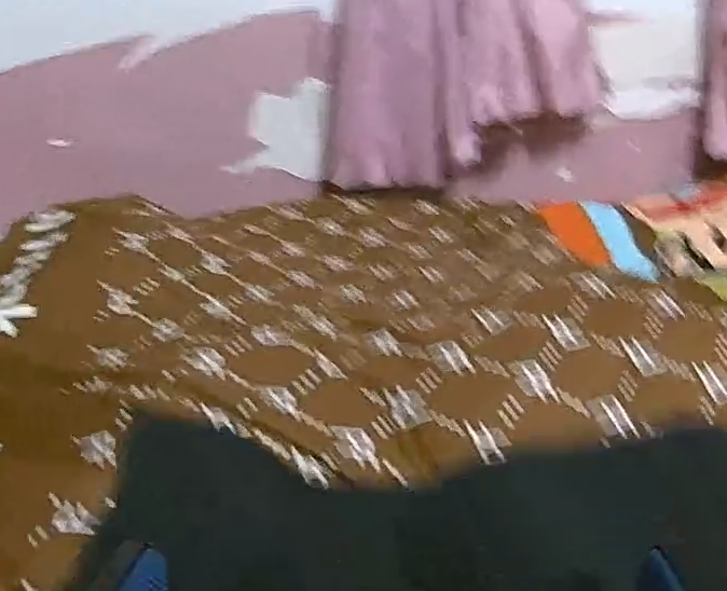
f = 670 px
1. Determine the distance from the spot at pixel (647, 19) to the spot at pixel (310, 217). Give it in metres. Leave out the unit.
0.762
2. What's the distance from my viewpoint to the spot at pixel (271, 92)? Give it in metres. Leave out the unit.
1.065
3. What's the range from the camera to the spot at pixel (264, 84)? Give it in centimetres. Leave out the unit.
105.9
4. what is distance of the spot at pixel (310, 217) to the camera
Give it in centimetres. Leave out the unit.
98.9
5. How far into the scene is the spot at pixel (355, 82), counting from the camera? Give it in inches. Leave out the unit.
40.7
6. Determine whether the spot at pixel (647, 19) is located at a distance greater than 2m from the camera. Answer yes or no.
No
